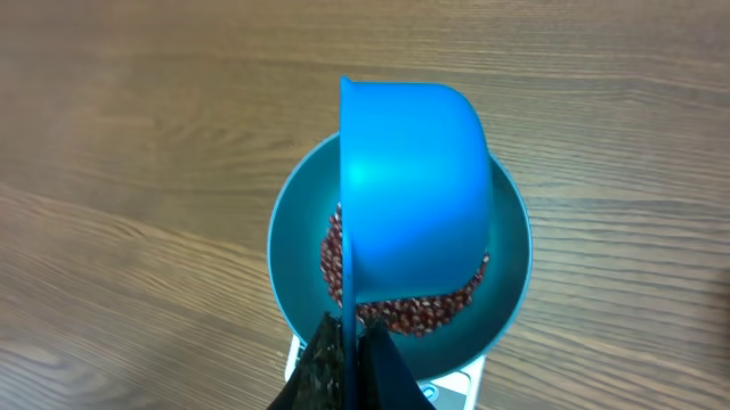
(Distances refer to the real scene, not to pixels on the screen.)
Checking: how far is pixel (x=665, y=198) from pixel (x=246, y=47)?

The distance is about 43.5 centimeters.

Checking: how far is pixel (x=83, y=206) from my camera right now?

The depth is 43.7 centimeters.

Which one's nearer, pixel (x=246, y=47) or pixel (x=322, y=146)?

Pixel (x=322, y=146) is closest.

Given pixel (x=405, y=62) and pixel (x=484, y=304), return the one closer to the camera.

It looks like pixel (x=484, y=304) is nearer.

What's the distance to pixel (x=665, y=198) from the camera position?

Maybe 28.8 centimeters.

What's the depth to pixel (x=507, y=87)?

That's 33.9 centimeters.

